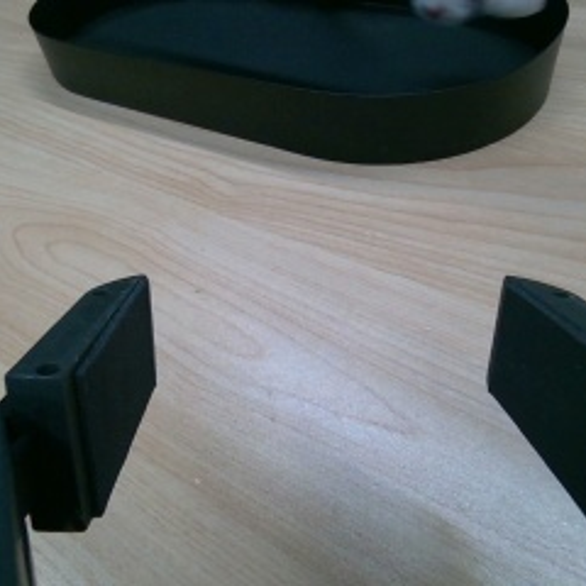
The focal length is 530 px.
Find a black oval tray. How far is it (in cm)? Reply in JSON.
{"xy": [240, 86], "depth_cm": 22.0}
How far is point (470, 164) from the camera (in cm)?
20.8
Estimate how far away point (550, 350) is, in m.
0.085
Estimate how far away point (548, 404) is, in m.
0.086
